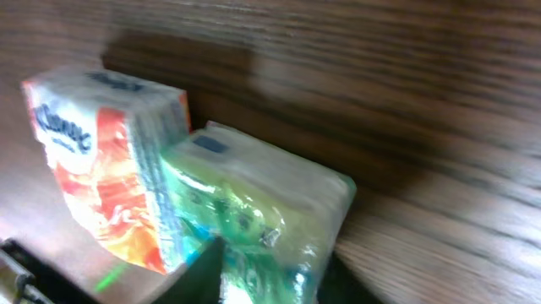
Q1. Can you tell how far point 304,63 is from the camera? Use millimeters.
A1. Maybe 69 mm.

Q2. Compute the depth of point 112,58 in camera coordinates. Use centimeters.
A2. 10.5 cm, roughly.

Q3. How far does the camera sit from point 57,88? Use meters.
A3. Close to 0.083 m.

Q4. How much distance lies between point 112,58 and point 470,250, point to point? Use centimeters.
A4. Around 13.3 cm, point to point.

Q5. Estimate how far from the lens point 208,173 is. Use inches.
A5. Its depth is about 2.8 in.

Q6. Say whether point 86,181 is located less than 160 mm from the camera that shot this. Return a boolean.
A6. true

